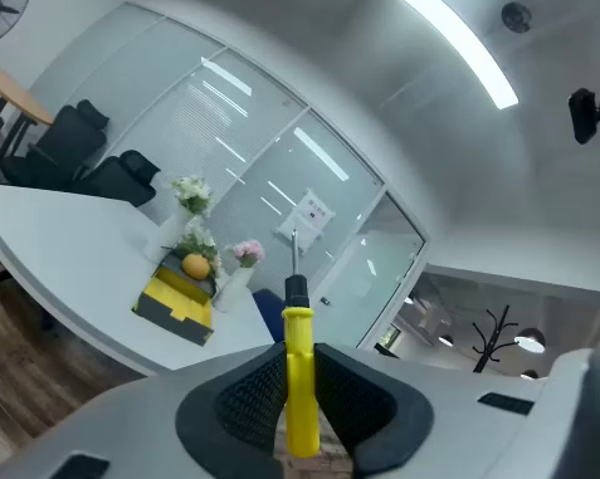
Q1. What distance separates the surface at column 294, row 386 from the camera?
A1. It's about 0.1 m away.

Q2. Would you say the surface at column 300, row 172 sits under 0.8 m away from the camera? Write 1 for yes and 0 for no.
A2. 0

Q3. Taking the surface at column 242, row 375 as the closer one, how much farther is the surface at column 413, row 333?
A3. I'd say 4.2 m.

